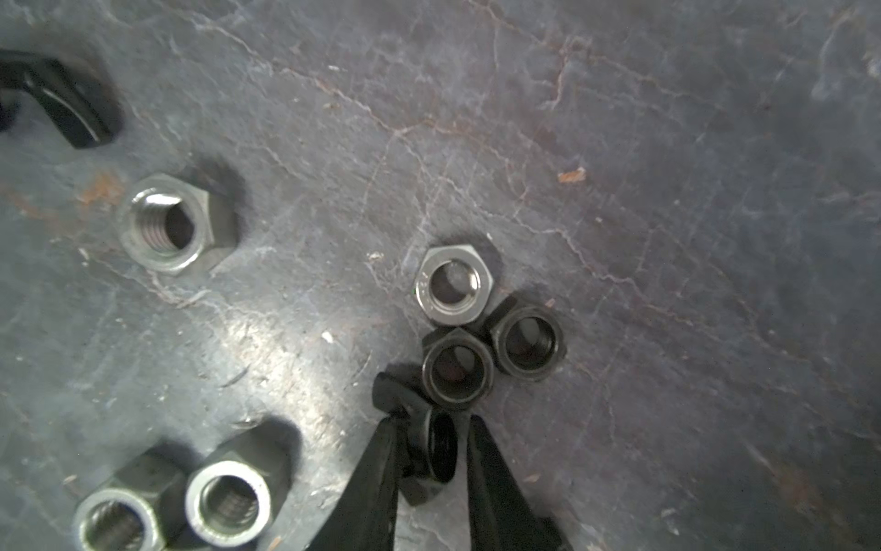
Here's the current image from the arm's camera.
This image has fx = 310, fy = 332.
In a frame centered on the black nut located at (524, 328) with image x pointing right, is the x coordinate of the large silver nut located at (240, 490) negative or positive?
Negative
After rotating the image 180 degrees, would the large silver nut located at (240, 490) be shown lower than the small silver nut located at (175, 222)?
No
If the image's left-right axis were reversed, which side of the black nut located at (524, 328) would the large silver nut located at (240, 490) be on: right or left?
Right
